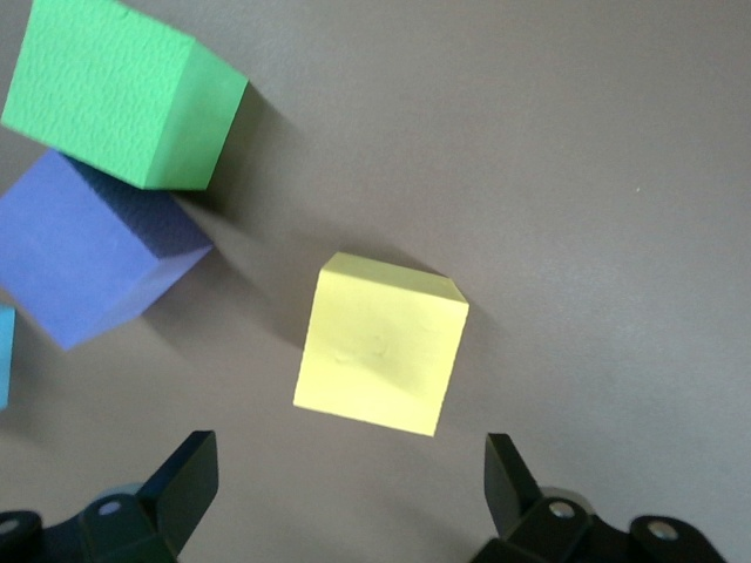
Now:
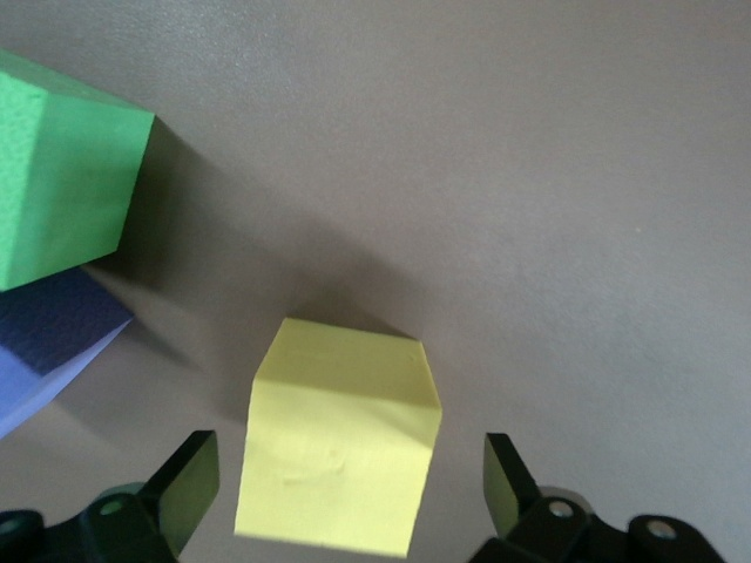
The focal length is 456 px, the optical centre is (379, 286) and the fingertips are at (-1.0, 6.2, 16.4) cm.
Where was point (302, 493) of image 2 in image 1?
[350, 371]
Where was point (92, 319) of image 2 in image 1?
[187, 236]
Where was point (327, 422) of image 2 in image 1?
[376, 310]
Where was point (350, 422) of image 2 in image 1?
[393, 311]
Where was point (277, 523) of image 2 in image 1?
[328, 397]
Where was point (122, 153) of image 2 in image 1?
[224, 104]
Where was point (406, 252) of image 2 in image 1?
[441, 201]
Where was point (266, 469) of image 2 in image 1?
[323, 348]
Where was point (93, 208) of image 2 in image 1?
[200, 144]
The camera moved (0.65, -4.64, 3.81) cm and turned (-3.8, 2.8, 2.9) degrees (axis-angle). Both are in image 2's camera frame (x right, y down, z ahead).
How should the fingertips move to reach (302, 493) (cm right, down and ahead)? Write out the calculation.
Same point in image 1: (350, 371)
Lens distortion: small
Without the rotation = (350, 371) rotated by (3.8, -2.8, -2.9) degrees = (332, 342)
Disparity in y = 342 - 493 = -151 px
Pixels from centre = 342 - 286 = 56 px
Depth = (focal length × move down - pixels from centre × move ahead) / disparity = (456 × (-4.64) - 56 × 3.81) / (-151) = (-2115.84 - 213.36) / (-151) = -2329.2 / (-151) = 15.4 cm
Right of the camera = (x - centre x) × depth / focal length = (302 - 379) × 15.4 / 456 = -2.6 cm
Down from the camera = (y - centre y) × depth / focal length = (493 - 286) × 15.4 / 456 = 7.0 cm
From the fingertips = (right, down, depth) - fingertips = (-2.6, 7.0, 15.4) - (-1.0, 6.2, 16.4) = (-1.6, 0.8, -1.0) cm
Would the fingertips close on that exact spot? yes
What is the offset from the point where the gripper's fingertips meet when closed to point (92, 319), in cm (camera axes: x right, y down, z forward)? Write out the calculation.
Same point in image 1: (187, 236)
Lens distortion: small
Without the rotation = (187, 236) rotated by (3.8, -2.8, -2.9) degrees = (155, 214)
Disparity in y = 214 - 319 = -105 px
Pixels from centre = 214 - 286 = -72 px
Depth = (focal length × move down - pixels from centre × move ahead) / disparity = (456 × (-4.64) - (-72) × 3.81) / (-105) = (-2115.84 - (-274.32)) / (-105) = -1841.52 / (-105) = 17.5 cm
Right of the camera = (x - centre x) × depth / focal length = (92 - 379) × 17.5 / 456 = -11.0 cm
Down from the camera = (y - centre y) × depth / focal length = (319 - 286) × 17.5 / 456 = 1.3 cm
From the fingertips = (right, down, depth) - fingertips = (-11.0, 1.3, 17.5) - (-1.0, 6.2, 16.4) = (-10.0, -4.9, 1.1) cm
Would the fingertips close on that exact spot? no
